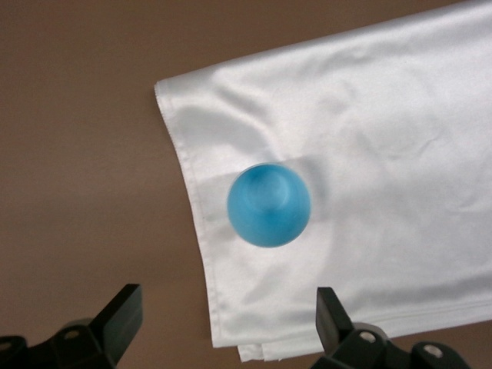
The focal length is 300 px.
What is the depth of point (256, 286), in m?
0.353
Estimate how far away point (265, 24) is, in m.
0.326
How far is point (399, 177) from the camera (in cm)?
33.7
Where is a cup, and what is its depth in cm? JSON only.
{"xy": [269, 205], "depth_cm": 25.8}
